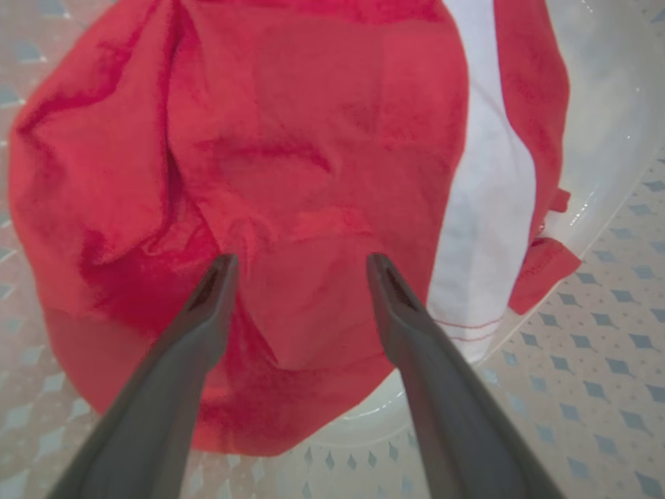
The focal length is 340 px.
Out of the spot at pixel (x=636, y=358) and the spot at pixel (x=598, y=183), which is closer in? Use a full sentence.
Answer:
For the spot at pixel (x=636, y=358) versus the spot at pixel (x=598, y=183), closer to the camera is the spot at pixel (x=636, y=358).
How far would I have to move to get from the spot at pixel (x=658, y=82) to the spot at pixel (x=30, y=66) in a straight line? Use a full sentence.
Answer:
The estimated distance from the spot at pixel (x=30, y=66) to the spot at pixel (x=658, y=82) is 234 millimeters.
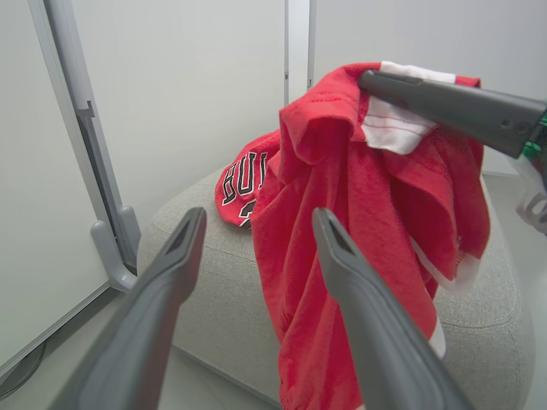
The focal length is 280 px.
Out of the spot at pixel (x=410, y=218) and the seat at (x=229, y=308), which is closer in? Use a full sentence.
Answer:
For the spot at pixel (x=410, y=218) versus the seat at (x=229, y=308), closer to the camera is the spot at pixel (x=410, y=218).
How far would I have to move to get from the seat at (x=229, y=308) to the garment at (x=359, y=188) in a straight line? Use a full sentence.
Answer:
The estimated distance from the garment at (x=359, y=188) to the seat at (x=229, y=308) is 299 millimeters.
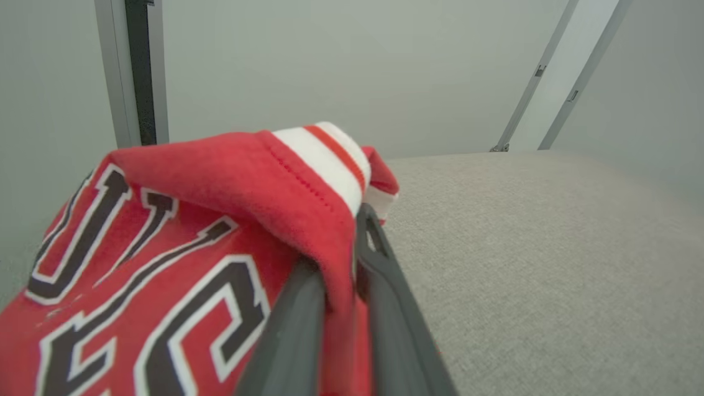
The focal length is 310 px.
Out of the seat at (x=543, y=254) and the spot at pixel (x=149, y=209), which is closer in? Use a full sentence.
Answer:
For the seat at (x=543, y=254) versus the spot at pixel (x=149, y=209), closer to the camera is the spot at pixel (x=149, y=209).
How far would I have to move to get from the seat at (x=543, y=254) to the spot at pixel (x=522, y=247) in a straight line? Use a full sentence.
Answer:
The estimated distance from the spot at pixel (x=522, y=247) to the seat at (x=543, y=254) is 19 millimeters.
